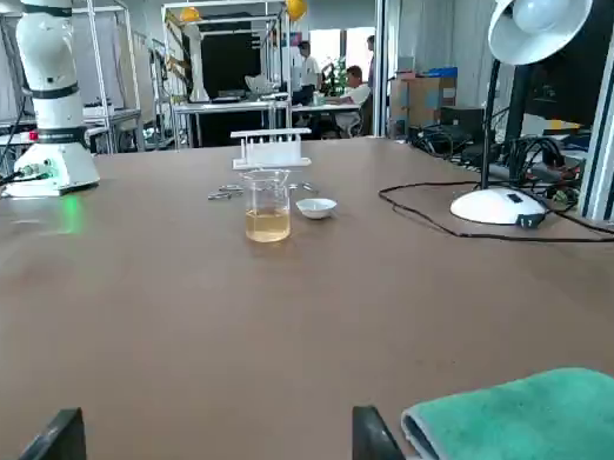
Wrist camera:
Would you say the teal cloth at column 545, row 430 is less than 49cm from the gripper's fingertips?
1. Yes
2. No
1. Yes
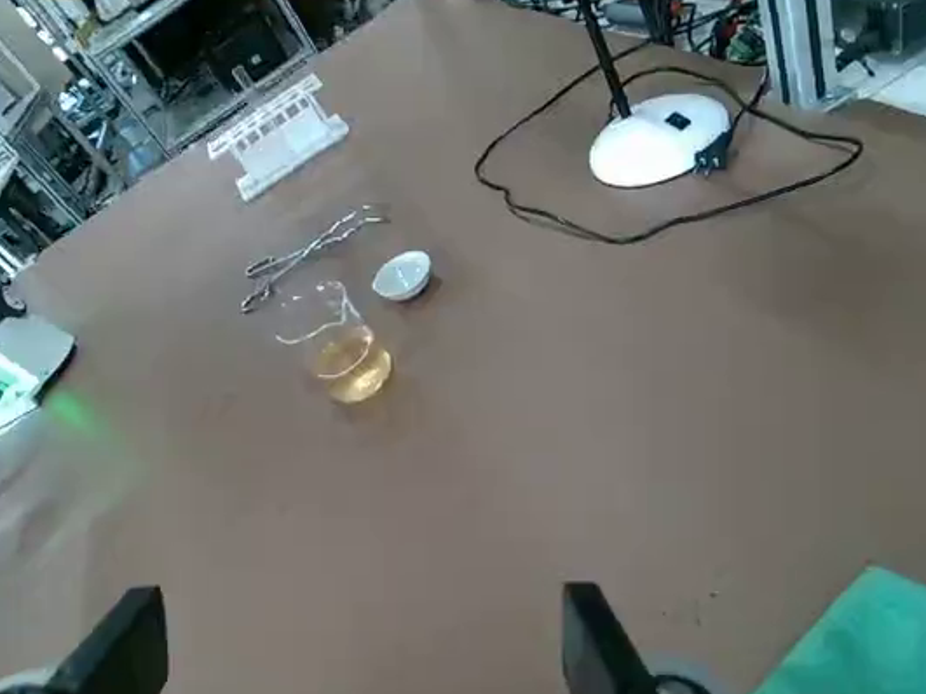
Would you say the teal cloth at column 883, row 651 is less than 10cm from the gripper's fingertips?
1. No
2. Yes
1. No
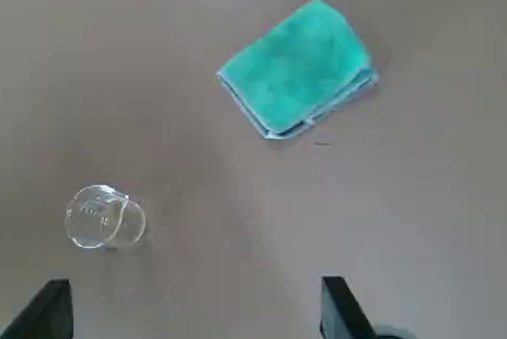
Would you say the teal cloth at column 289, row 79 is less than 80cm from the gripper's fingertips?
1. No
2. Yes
2. Yes
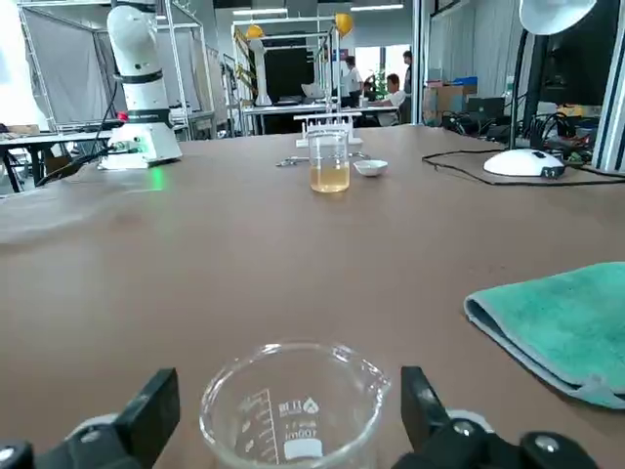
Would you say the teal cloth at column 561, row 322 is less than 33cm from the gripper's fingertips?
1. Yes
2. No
1. Yes
